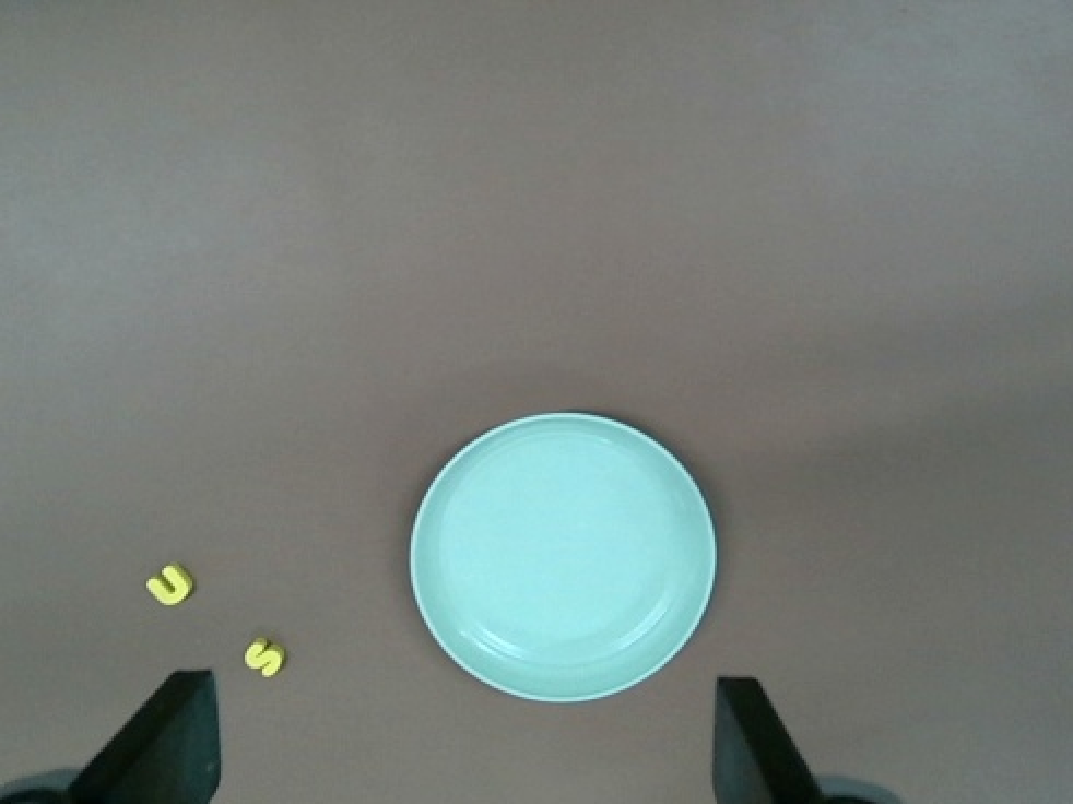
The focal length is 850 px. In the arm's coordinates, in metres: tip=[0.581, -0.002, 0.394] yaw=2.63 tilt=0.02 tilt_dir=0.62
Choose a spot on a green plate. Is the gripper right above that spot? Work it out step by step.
Green plate: pixel (567, 556)
Spot straight below the gripper: (513, 396)
Offset right in the picture ≈ 0.033 m
Offset up in the picture ≈ -0.109 m
Picture right, in the arm's axes = (cos(yaw), sin(yaw)) = (cos(2.63), sin(2.63)) = (-0.872, 0.490)
Picture up, in the arm's axes = (-sin(yaw), cos(yaw)) = (-0.490, -0.872)
Move = offset right × picture right + offset up × picture up = 0.033 × (-0.872, 0.490) + (-0.109) × (-0.490, -0.872) = (0.025, 0.111) m
Target = tip + move = (0.581, -0.002) + (0.025, 0.111) = (0.606, 0.109) m
Distance to move = √(0.025² + 0.111²) = 0.114 m
Lined up (within 0.02 m)? 0.114 ≥ 0.02, so no
